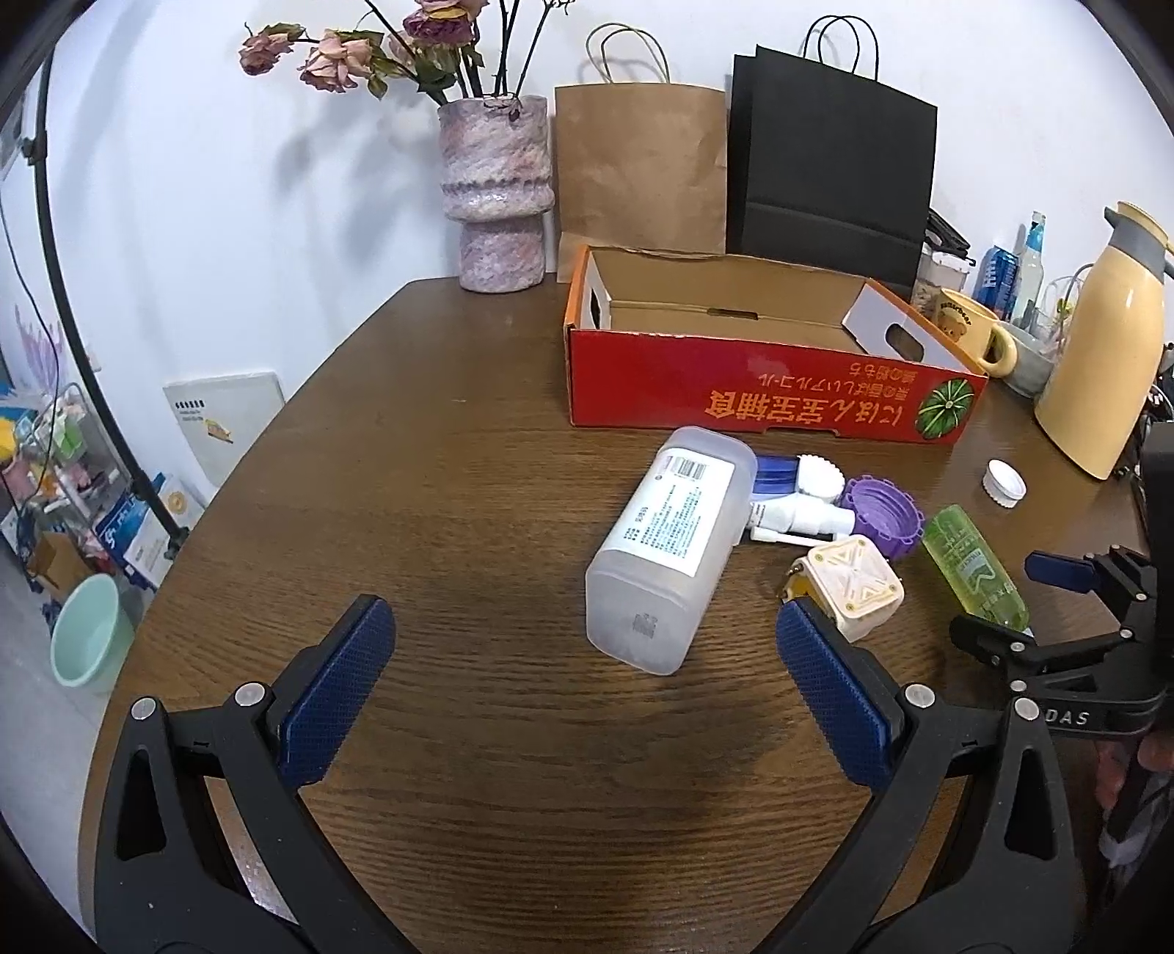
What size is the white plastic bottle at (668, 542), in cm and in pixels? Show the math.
Physical size ≈ 9.6 cm
Opposite edges: (615, 657), (719, 434)
Size in the image = √((719 - 615)² + (657 - 434)²) = 246 px
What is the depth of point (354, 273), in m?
0.582
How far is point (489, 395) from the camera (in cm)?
32.3
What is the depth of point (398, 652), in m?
0.171
